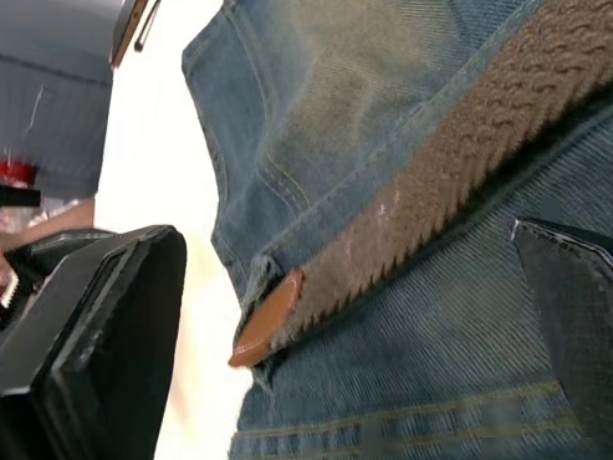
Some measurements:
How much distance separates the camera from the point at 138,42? 56.6 cm
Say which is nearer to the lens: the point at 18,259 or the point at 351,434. The point at 351,434
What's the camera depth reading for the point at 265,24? 26.8 cm
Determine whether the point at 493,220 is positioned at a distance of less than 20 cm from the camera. Yes
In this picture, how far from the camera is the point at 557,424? 8.9 cm
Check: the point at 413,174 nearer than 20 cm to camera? Yes
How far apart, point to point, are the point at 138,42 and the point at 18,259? 39.1 cm
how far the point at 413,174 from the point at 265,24 17.7 cm
